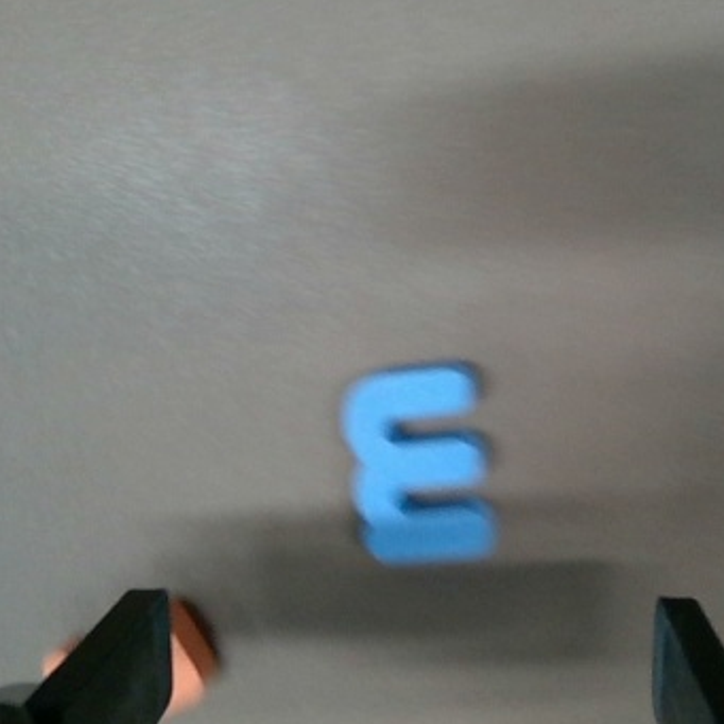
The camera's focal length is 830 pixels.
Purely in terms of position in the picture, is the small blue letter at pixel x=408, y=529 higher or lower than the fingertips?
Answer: higher
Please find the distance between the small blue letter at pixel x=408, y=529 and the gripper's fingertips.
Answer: 2.2 cm
